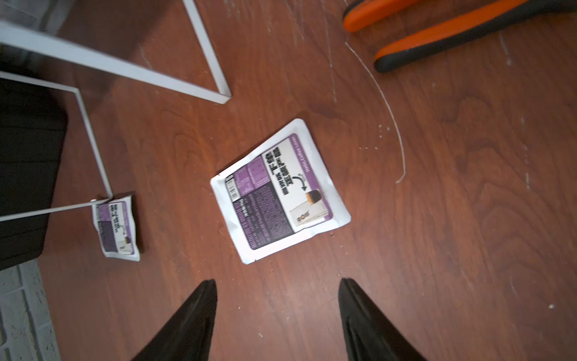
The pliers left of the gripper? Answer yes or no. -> No
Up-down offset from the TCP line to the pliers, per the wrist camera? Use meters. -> Offset is 0.114 metres up.
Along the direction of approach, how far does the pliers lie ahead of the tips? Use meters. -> That'd be 0.079 metres.
